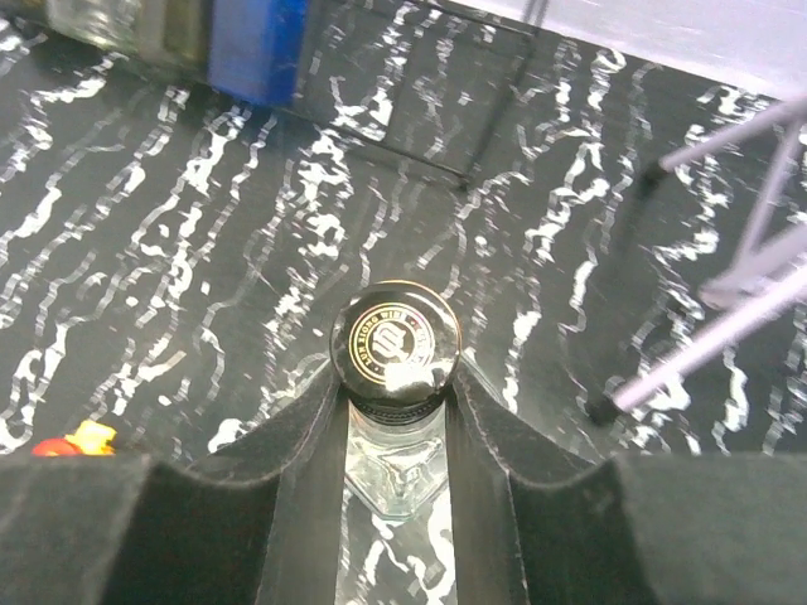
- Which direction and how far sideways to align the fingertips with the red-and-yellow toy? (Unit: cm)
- left: 20.4 cm
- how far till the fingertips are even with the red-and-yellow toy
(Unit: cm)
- 6.0 cm
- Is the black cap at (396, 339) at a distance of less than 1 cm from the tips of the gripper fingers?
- no
